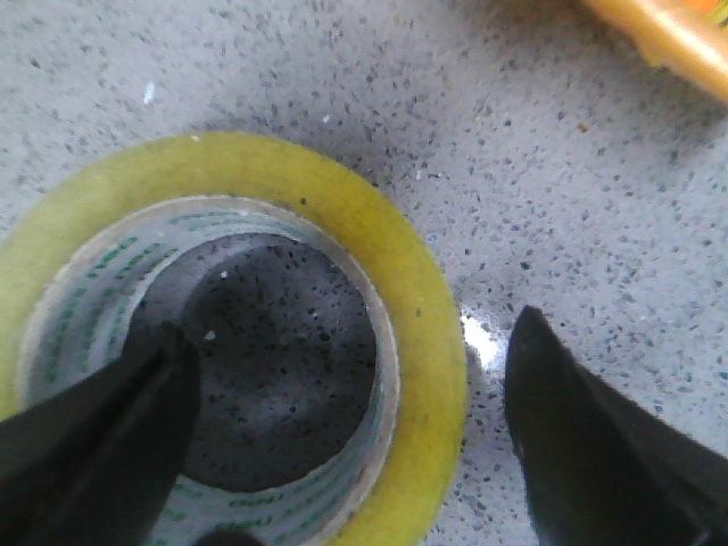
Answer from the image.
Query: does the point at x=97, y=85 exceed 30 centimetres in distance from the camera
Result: no
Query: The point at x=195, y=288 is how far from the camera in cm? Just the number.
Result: 17.0
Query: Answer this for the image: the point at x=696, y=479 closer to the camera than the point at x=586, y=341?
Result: yes
